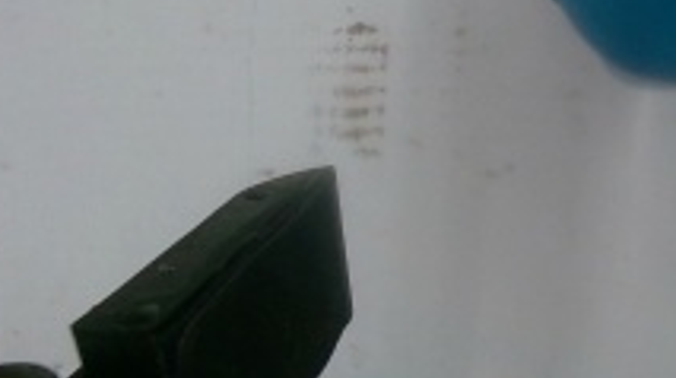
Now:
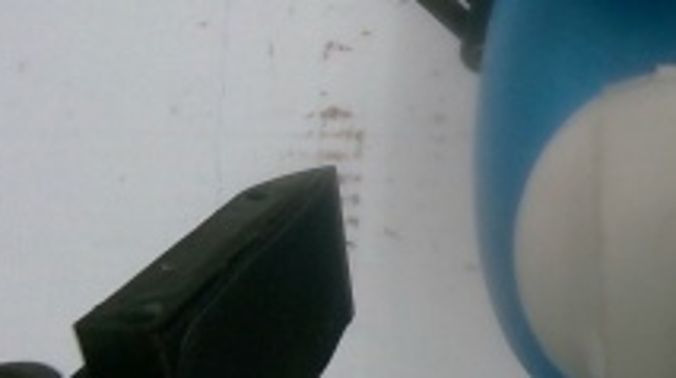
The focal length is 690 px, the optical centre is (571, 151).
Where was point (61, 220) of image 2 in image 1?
[103, 134]
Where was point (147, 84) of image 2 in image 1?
[182, 3]
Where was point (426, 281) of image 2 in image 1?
[449, 187]
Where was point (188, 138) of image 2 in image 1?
[222, 54]
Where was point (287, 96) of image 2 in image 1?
[315, 13]
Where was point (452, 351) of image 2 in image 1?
[473, 253]
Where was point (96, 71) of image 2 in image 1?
out of view
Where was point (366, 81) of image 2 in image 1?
out of view
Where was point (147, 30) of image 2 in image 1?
out of view
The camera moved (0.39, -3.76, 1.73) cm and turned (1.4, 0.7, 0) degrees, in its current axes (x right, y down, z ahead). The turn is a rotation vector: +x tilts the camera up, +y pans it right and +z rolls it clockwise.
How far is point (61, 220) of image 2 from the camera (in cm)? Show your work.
Match in image 1: (103, 134)
Lens distortion: small
With the camera's turn undone = (103, 134) rotated by (-1.4, -0.7, 0) degrees = (91, 151)
Parallax in y = 151 − 220 = -69 px
Pixels from centre = 151 − 151 = 0 px
Depth = (focal length × move down − pixels from centre × move ahead) / parallax = (690 × (-3.76) − 0 × 1.73) / (-69) = (-2594.4 − 0) / (-69) = -2594.4 / (-69) = 37.6 cm
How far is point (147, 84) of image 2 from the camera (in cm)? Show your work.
Match in image 1: (182, 3)
Lens distortion: small
With the camera's turn undone = (182, 3) rotated by (-1.4, -0.7, 0) degrees = (173, 20)
Parallax in y = 20 − 84 = -64 px
Pixels from centre = 20 − 151 = -131 px
Depth = (focal length × move down − pixels from centre × move ahead) / parallax = (690 × (-3.76) − (-131) × 1.73) / (-64) = (-2594.4 − (-226.63)) / (-64) = -2367.77 / (-64) = 37.0 cm
